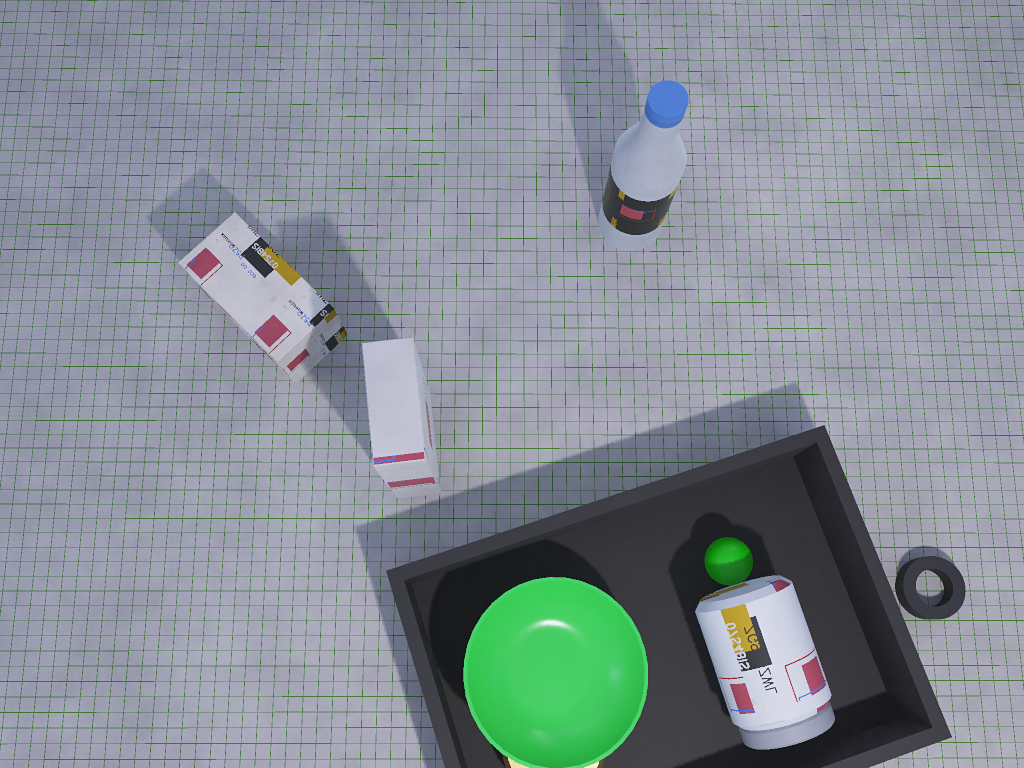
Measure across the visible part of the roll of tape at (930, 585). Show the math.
Physical size ≈ 5.3 cm
Endpoints: (930, 556), (930, 619)
Apparent size = 619 - 556 = 63 px
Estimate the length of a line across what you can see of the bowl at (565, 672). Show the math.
Physical size ≈ 14.6 cm
Endpoints: (464, 672), (647, 672)
Apparent size = 647 - 464 = 183 px
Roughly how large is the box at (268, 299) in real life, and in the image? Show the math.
Physical size ≈ 14.4 cm
Endpoints: (206, 237), (324, 356)
Apparent size = √((324 - 206)² + (356 - 237)²) = 168 px
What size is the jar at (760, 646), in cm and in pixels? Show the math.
Physical size ≈ 12.5 cm
Endpoints: (739, 583), (793, 744)
Apparent size = √((793 - 739)² + (744 - 583)²) = 170 px
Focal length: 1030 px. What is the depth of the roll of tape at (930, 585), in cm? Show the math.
Distance from the camera = focal length × physical size / apparent size = 1030 × 5.3 / 63 = 86.7 cm
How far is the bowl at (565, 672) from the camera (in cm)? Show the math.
Distance from the camera = focal length × physical size / apparent size = 1030 × 14.6 / 183 = 82.2 cm
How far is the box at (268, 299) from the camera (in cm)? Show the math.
Distance from the camera = focal length × physical size / apparent size = 1030 × 14.4 / 168 = 88.3 cm
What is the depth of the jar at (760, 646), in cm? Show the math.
Distance from the camera = focal length × physical size / apparent size = 1030 × 12.5 / 170 = 75.7 cm
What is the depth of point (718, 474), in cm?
84.4
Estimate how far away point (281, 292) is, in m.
0.87
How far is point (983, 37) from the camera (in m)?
1.02
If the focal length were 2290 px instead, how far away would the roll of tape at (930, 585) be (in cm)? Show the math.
Distance from the camera = focal length × physical size / apparent size = 2290 × 5.3 / 63 = 192.7 cm
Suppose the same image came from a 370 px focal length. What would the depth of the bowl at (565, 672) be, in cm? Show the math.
Distance from the camera = focal length × physical size / apparent size = 370 × 14.6 / 183 = 29.5 cm
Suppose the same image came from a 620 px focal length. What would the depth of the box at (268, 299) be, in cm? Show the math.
Distance from the camera = focal length × physical size / apparent size = 620 × 14.4 / 168 = 53.1 cm
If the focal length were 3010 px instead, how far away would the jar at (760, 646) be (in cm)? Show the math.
Distance from the camera = focal length × physical size / apparent size = 3010 × 12.5 / 170 = 221.3 cm
